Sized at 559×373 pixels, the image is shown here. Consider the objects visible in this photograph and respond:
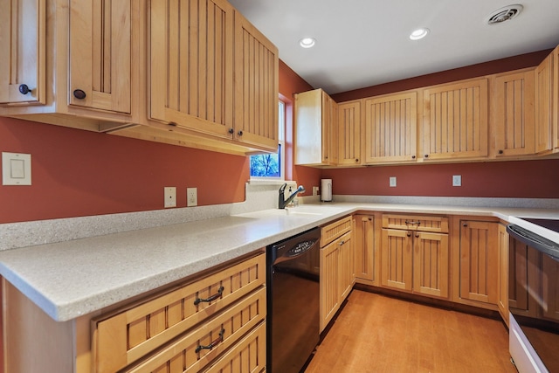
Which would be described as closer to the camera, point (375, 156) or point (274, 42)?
point (274, 42)

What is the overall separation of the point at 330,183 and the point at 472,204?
1.54m

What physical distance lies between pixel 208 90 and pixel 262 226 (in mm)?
777

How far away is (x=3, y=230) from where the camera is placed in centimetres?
86

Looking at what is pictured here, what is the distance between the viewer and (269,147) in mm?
1727

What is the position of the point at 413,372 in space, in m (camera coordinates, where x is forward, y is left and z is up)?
(1.49, -0.82, -1.14)

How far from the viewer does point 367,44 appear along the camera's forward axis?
7.17 ft

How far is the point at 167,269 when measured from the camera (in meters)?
0.68

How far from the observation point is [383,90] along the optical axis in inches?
121

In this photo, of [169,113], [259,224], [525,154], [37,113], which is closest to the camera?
[37,113]

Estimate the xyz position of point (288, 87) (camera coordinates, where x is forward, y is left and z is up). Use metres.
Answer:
(2.66, -0.10, 1.08)

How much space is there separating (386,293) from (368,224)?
753 mm

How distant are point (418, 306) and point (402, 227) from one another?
75 centimetres

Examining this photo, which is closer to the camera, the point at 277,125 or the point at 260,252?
the point at 260,252

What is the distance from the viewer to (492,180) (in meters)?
2.55

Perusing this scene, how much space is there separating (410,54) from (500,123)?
1057mm

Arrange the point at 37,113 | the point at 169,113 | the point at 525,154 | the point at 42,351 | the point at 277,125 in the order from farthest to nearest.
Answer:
the point at 525,154
the point at 277,125
the point at 169,113
the point at 37,113
the point at 42,351

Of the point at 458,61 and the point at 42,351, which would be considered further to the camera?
the point at 458,61

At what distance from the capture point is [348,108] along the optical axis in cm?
301

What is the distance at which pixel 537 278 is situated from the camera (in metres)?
1.24

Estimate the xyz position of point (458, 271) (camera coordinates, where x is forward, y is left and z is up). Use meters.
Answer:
(2.17, -1.61, -0.76)

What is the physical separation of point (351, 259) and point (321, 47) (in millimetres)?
2040

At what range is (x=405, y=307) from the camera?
2.29 meters
